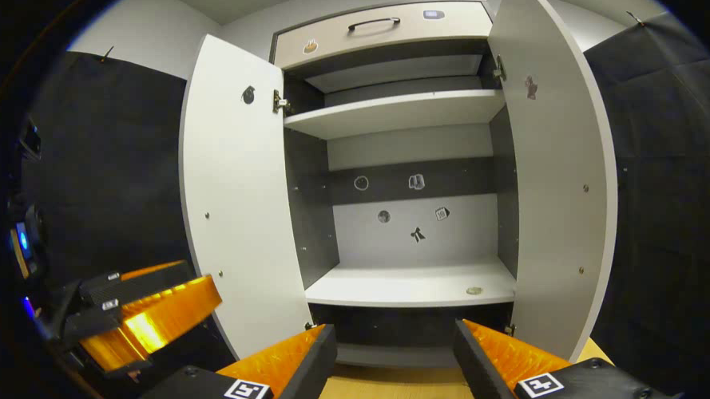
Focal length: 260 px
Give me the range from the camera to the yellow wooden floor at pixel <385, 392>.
The estimated depth of the yellow wooden floor at pixel <385, 392> from the camera is 0.467 m.
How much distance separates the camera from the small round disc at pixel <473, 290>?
In this image, the depth of the small round disc at pixel <473, 290> is roughly 0.472 m.
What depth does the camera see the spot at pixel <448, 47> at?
The spot at pixel <448, 47> lies at roughly 0.449 m from the camera.
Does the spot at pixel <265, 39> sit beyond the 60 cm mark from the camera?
yes
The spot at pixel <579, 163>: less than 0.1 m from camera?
no
